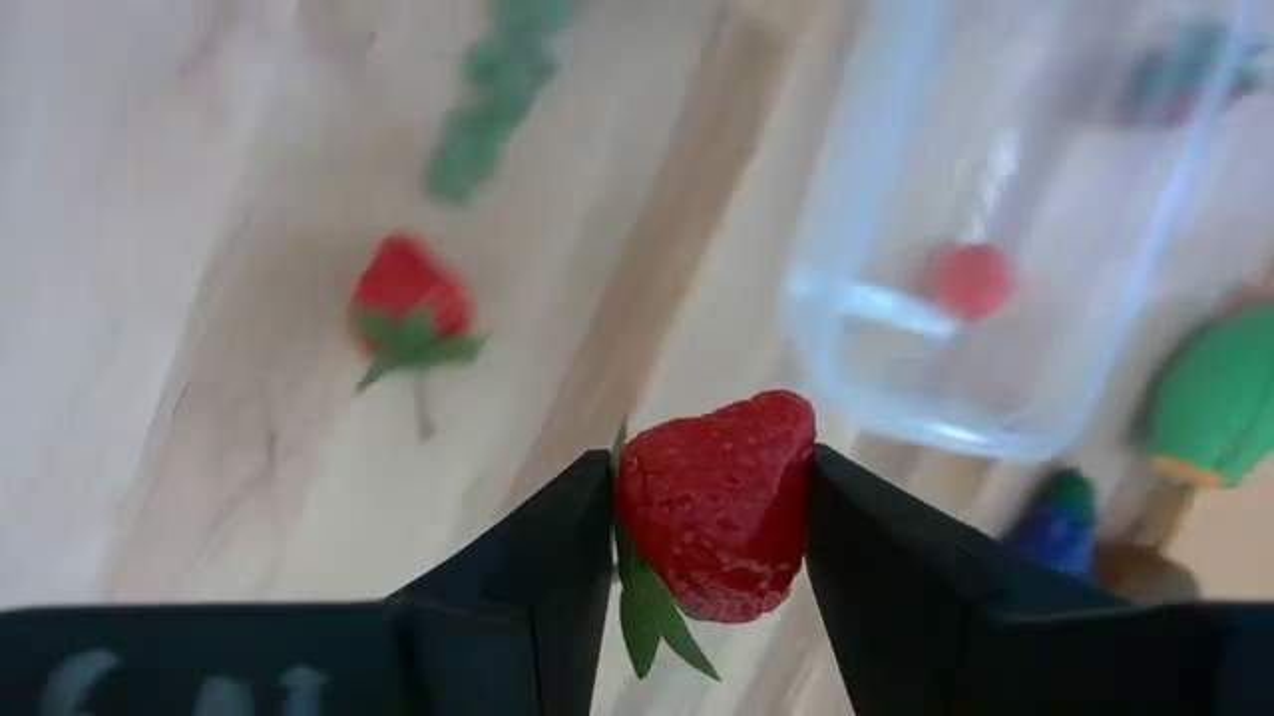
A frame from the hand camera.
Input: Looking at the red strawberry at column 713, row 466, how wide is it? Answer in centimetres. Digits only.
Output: 2.7
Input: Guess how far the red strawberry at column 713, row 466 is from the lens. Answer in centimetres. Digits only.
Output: 9.1
